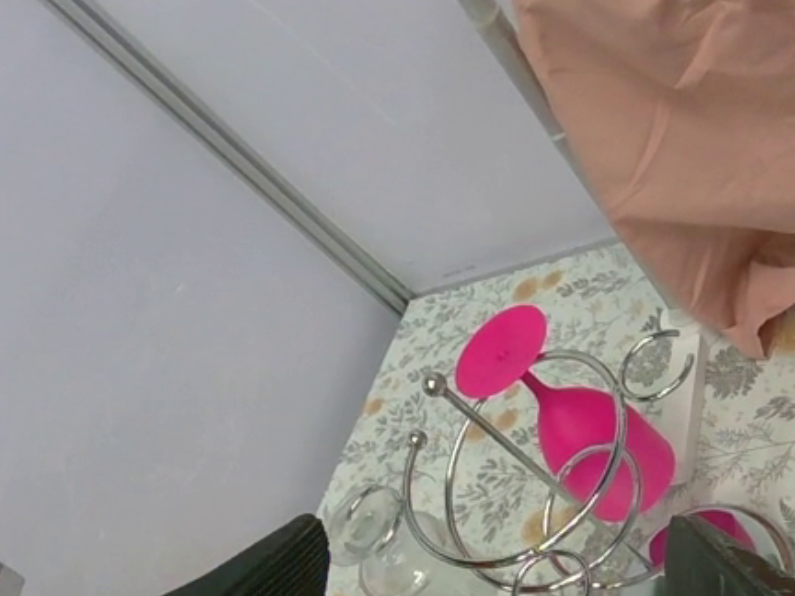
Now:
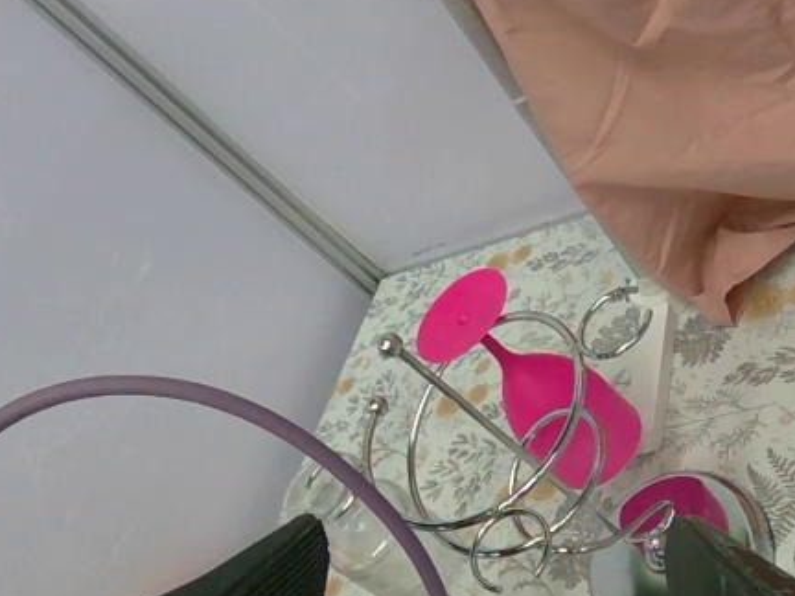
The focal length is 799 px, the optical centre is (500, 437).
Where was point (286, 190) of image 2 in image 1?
[318, 212]
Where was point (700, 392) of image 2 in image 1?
[731, 425]
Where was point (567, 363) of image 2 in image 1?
[605, 400]
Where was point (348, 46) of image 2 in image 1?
[385, 76]
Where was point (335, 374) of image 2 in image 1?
[364, 394]
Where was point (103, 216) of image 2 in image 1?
[141, 237]
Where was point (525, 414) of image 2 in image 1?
[561, 449]
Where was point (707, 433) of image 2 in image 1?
[739, 466]
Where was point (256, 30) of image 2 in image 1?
[295, 58]
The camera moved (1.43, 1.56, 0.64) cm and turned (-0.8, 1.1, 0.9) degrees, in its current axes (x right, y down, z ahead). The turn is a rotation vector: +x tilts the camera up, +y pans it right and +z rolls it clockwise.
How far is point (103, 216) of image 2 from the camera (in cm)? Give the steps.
Same point in image 1: (141, 237)
Lens distortion: small
Without the rotation = (141, 237) rotated by (0.8, -1.1, -0.9) degrees = (118, 229)
Shift in x = 118 - 103 = 15 px
Pixels from centre = 118 - 500 = -382 px
Depth = (focal length × move right - pixels from centre × move ahead) / shift = (799 × 1.43 - (-382) × 0.64) / 15 = (1142.57 - (-244.48)) / 15 = 1387.05 / 15 = 92.5 cm
